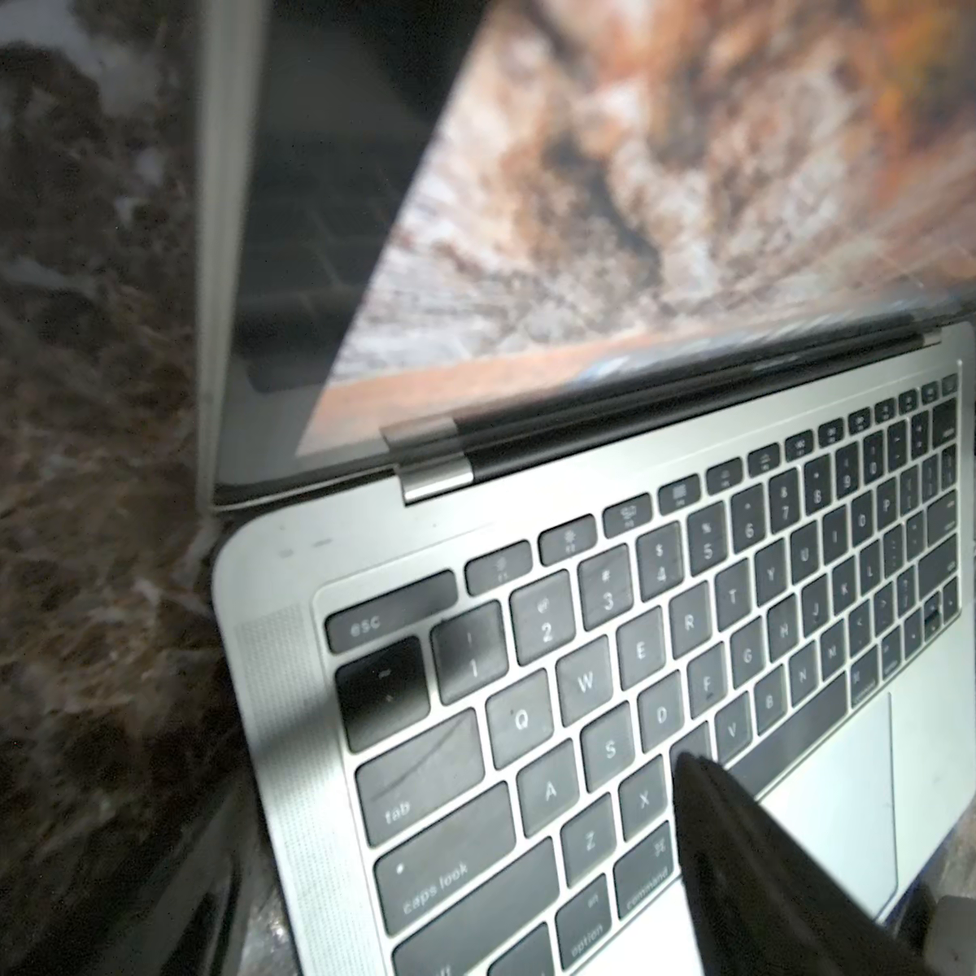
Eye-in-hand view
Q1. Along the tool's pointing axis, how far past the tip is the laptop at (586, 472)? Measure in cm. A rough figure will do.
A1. 5 centimetres

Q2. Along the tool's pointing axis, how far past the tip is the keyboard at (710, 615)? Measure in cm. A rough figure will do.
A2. 6 centimetres

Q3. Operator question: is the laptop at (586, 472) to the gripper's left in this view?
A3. no

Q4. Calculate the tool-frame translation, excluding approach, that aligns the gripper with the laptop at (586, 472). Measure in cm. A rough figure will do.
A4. 3 centimetres right, then 3 centimetres up

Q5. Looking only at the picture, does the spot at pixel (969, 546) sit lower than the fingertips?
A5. no

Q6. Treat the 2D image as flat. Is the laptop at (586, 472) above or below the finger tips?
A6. above

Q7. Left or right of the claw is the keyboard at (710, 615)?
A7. right

